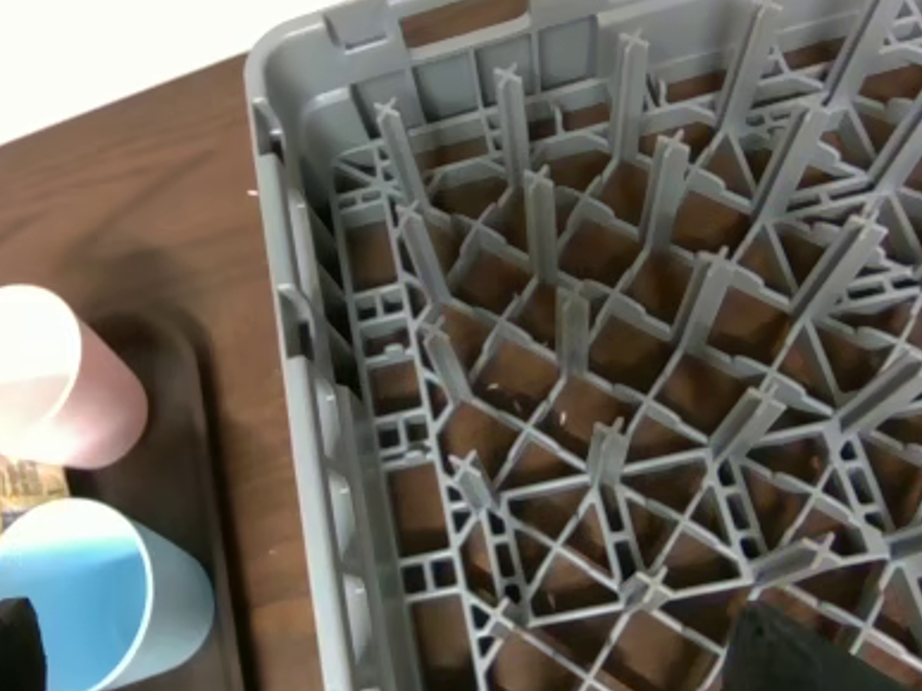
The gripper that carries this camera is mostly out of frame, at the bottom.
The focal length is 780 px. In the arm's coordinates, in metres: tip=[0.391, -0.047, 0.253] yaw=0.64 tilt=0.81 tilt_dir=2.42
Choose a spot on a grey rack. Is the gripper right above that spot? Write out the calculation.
Grey rack: pixel (718, 213)
Where the gripper would land: (527, 675)
Error right in the picture ≈ 0.102 m
Error up in the picture ≈ 0.207 m
Picture right, in the arm's axes = (cos(yaw), sin(yaw)) = (cos(0.64), sin(0.64)) = (0.802, 0.597)
Picture up, in the arm's axes = (-sin(yaw), cos(yaw)) = (-0.597, 0.802)
Move = error right * picture right + error up * picture up = 0.102 * (0.802, 0.597) + 0.207 * (-0.597, 0.802) = (-0.042, 0.227) m
Goal = tip + move = (0.391, -0.047) + (-0.042, 0.227) = (0.349, 0.180) m
Length of the move = sqrt((-0.042)^2 + 0.227^2) = 0.231 m
Lined up (within 0.02 m)? 0.231 >= 0.02, so no
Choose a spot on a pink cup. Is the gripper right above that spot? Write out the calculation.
Pink cup: pixel (34, 391)
Where the gripper would land: (527, 675)
Error right in the picture ≈ -0.231 m
Error up in the picture ≈ 0.131 m
Picture right, in the arm's axes = (cos(yaw), sin(yaw)) = (cos(0.64), sin(0.64)) = (0.802, 0.597)
Picture up, in the arm's axes = (-sin(yaw), cos(yaw)) = (-0.597, 0.802)
Move = error right * picture right + error up * picture up = -0.231 * (0.802, 0.597) + 0.131 * (-0.597, 0.802) = (-0.263, -0.033) m
Goal = tip + move = (0.391, -0.047) + (-0.263, -0.033) = (0.128, -0.080) m
Length of the move = sqrt((-0.263)^2 + (-0.033)^2) = 0.265 m
Lined up (within 0.02 m)? 0.265 >= 0.02, so no
